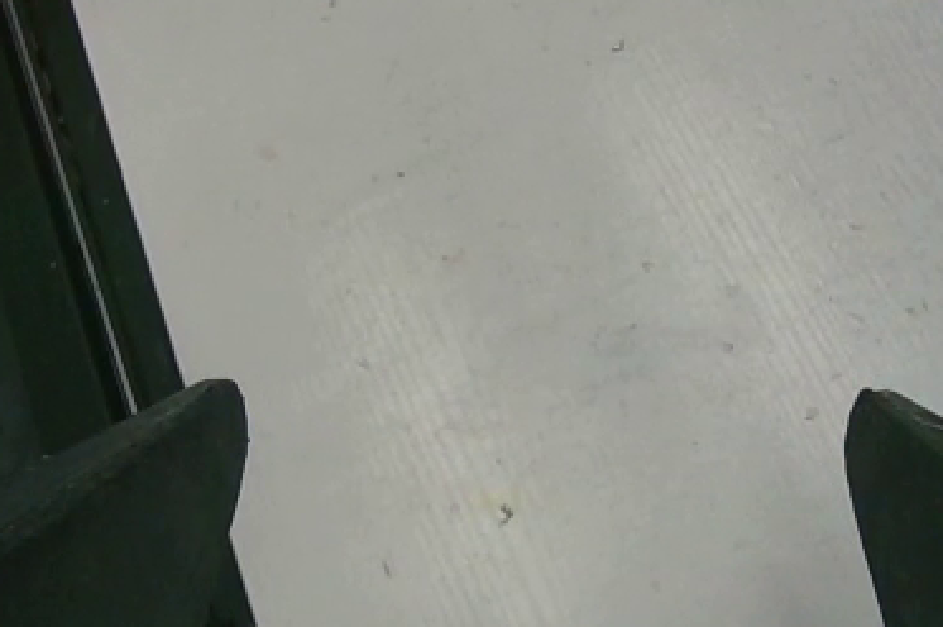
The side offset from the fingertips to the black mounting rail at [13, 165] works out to 252 mm to the left.
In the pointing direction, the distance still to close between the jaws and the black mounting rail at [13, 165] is 256 mm.
